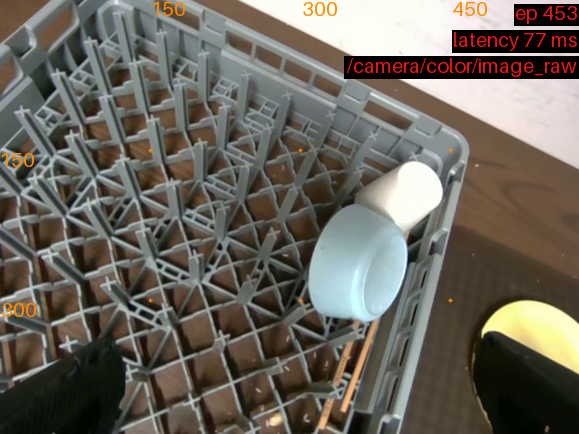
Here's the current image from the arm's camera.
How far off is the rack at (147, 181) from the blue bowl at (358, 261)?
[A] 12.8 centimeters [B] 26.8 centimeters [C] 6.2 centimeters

[B] 26.8 centimeters

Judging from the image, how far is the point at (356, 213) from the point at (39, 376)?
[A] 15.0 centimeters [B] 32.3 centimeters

[B] 32.3 centimeters

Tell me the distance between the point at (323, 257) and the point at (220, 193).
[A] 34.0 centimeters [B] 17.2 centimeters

[B] 17.2 centimeters

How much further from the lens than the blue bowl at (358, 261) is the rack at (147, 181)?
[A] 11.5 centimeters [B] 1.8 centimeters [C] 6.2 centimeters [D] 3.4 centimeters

[A] 11.5 centimeters

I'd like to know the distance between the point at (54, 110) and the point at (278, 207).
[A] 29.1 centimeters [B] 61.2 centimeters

[A] 29.1 centimeters

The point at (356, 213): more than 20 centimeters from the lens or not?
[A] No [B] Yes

[B] Yes

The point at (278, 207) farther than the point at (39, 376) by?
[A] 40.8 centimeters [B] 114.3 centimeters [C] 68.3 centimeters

[A] 40.8 centimeters

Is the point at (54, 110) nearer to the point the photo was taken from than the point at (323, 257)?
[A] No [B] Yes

[A] No

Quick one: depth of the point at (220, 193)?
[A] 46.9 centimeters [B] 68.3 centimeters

[A] 46.9 centimeters

